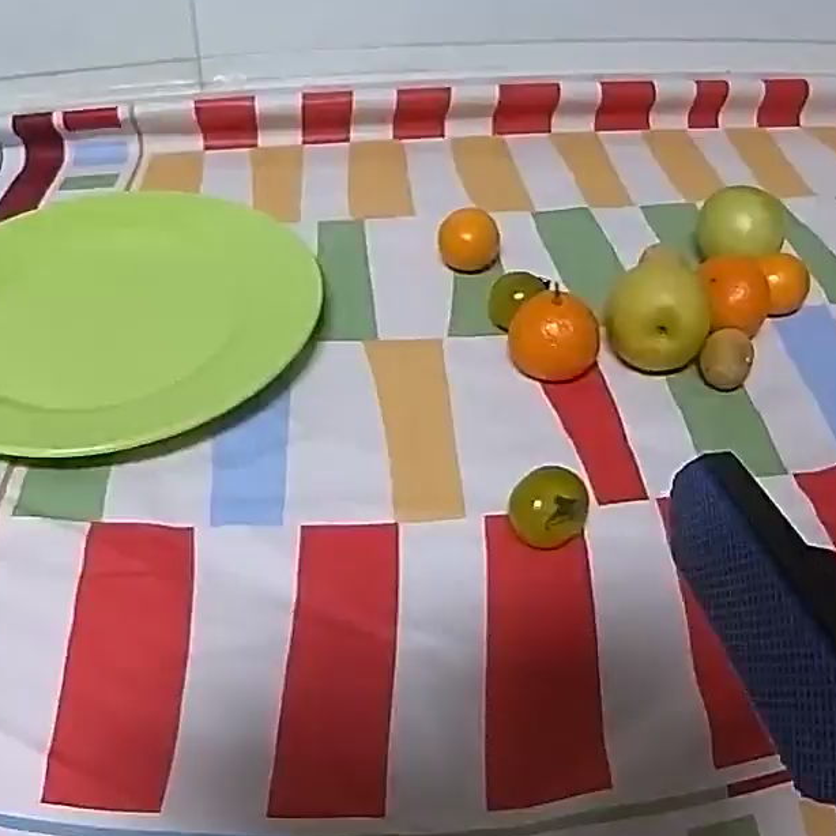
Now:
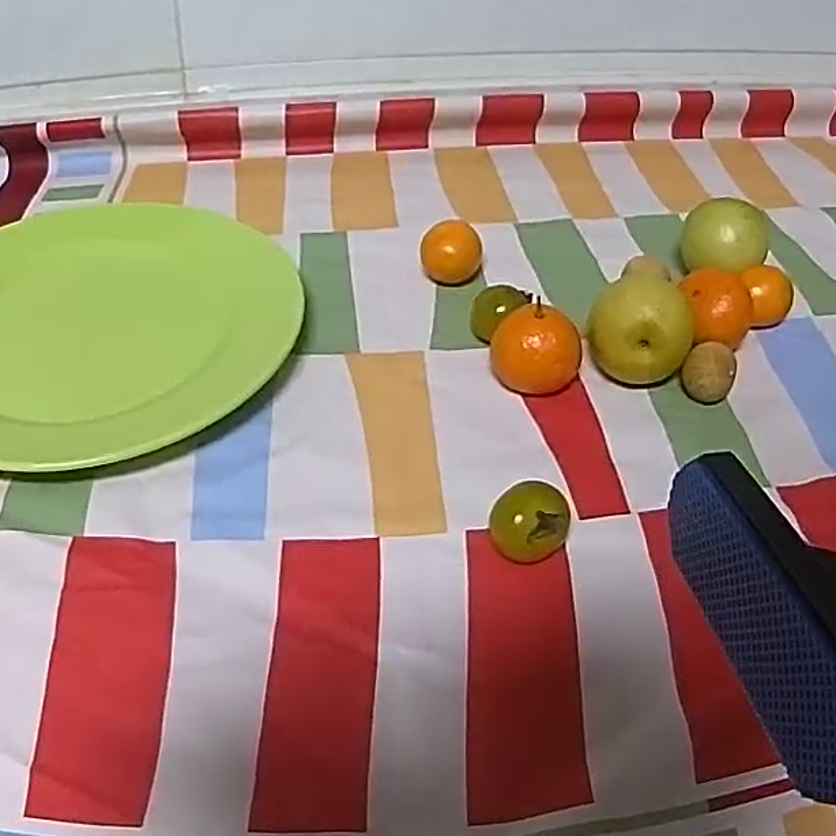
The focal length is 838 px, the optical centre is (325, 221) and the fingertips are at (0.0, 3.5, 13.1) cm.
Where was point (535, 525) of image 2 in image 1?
[554, 510]
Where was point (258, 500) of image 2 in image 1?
[276, 486]
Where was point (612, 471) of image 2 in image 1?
[630, 458]
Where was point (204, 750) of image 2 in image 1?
[223, 737]
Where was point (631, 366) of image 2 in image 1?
[648, 353]
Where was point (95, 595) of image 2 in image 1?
[113, 582]
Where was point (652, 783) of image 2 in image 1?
[671, 768]
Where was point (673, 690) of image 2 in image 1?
[691, 676]
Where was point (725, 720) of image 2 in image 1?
[737, 709]
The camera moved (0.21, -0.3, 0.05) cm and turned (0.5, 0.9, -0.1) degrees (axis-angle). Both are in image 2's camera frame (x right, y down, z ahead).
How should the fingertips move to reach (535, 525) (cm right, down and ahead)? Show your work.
In image 1: (554, 510)
Lens distortion: too large to triangulate
Depth: about 27.0 cm
Right of the camera: about 7.3 cm
Down from the camera: about 10.5 cm
From the fingertips = (right, down, depth) - fingertips = (7.3, 10.5, 27.0) - (0.0, 3.5, 13.1) = (7.3, 7.0, 13.9) cm
Between the fingers? no
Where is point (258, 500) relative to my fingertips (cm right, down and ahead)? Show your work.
In image 1: (276, 486)
Lens distortion: small
With the camera's turn undone = (276, 486) rotated by (-0.5, -0.9, 0.1) degrees = (262, 494)
Disparity in y = 494 - 500 = -6 px, too small to triangulate
Depth: about 31.5 cm
Right of the camera: about -2.6 cm
Down from the camera: about 10.9 cm
From the fingertips = (right, down, depth) - fingertips = (-2.6, 10.9, 31.5) - (0.0, 3.5, 13.1) = (-2.6, 7.4, 18.4) cm
Between the fingers? no
